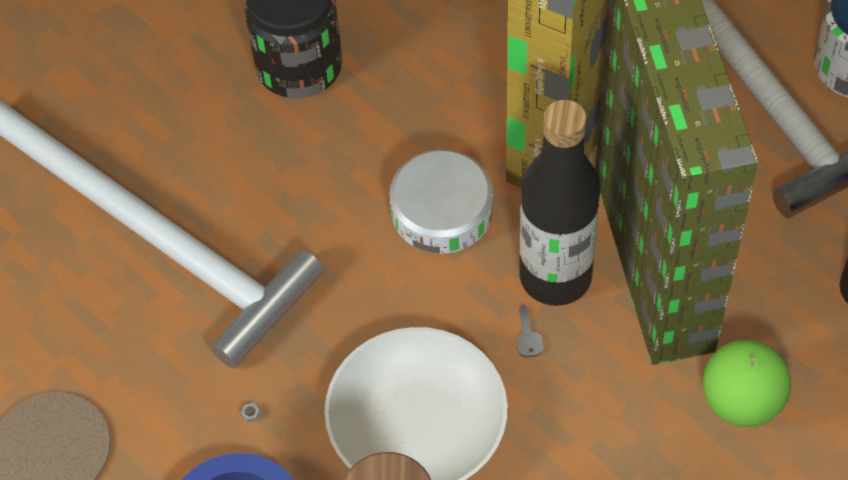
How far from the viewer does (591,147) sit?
1.604 m

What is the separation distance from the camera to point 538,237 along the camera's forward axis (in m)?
1.457

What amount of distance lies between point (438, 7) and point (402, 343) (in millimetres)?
347

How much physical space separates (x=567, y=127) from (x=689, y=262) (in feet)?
0.438

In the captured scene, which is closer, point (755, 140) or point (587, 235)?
point (587, 235)

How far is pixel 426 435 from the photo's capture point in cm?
148.4

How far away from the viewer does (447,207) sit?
61.08 inches

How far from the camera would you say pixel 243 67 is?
167.1 centimetres

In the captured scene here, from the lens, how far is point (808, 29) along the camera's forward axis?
1672 mm

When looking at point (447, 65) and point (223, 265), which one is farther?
point (447, 65)

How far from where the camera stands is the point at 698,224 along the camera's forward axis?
132.7 cm

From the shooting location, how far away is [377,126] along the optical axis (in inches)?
64.38

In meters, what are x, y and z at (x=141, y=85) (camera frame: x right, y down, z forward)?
(-0.248, -0.136, 1.665)

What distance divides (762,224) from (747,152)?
311 millimetres

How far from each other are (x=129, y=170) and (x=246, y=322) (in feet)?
0.650

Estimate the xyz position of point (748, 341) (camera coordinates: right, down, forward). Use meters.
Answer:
(0.250, 0.078, 1.462)
